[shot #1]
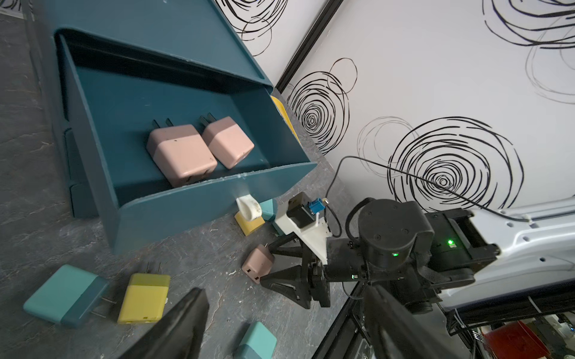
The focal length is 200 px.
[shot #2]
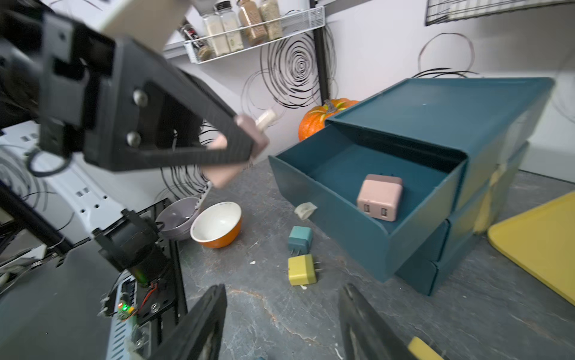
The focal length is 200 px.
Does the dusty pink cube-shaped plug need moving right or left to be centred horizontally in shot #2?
Left.
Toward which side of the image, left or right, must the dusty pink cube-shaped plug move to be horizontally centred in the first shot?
Right.
